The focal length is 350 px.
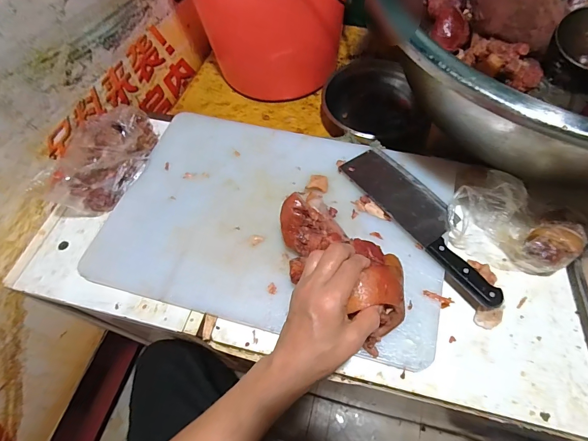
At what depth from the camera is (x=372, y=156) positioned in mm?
569

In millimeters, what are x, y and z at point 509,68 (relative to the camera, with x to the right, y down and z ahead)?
(353, -248, 549)

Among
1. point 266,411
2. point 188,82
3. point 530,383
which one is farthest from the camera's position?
point 188,82

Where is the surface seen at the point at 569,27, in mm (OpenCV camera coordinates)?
(464, -324, 557)

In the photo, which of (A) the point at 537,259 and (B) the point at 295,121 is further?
(B) the point at 295,121

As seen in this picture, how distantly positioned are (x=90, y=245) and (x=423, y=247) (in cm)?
48.7

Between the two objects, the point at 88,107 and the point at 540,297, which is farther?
the point at 88,107

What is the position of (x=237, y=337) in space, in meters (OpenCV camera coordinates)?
(-0.071, 0.153, 0.463)

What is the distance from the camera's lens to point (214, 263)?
1.647ft

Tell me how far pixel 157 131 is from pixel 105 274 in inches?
11.94

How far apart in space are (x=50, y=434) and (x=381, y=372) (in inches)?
25.78

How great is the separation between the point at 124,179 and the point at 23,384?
1.280ft

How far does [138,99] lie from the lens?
0.780 meters

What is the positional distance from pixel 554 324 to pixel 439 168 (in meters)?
0.270

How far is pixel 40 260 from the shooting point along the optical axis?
22.48 inches

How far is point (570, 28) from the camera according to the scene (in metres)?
0.557

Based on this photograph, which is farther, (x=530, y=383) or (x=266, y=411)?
(x=530, y=383)

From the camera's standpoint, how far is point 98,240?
0.551m

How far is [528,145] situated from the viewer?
1.392 ft

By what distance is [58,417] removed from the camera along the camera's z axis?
70.2 cm

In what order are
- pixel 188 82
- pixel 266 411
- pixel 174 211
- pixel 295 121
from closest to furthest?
pixel 266 411 → pixel 174 211 → pixel 295 121 → pixel 188 82

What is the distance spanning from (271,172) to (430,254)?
0.276 meters

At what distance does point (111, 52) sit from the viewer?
692mm
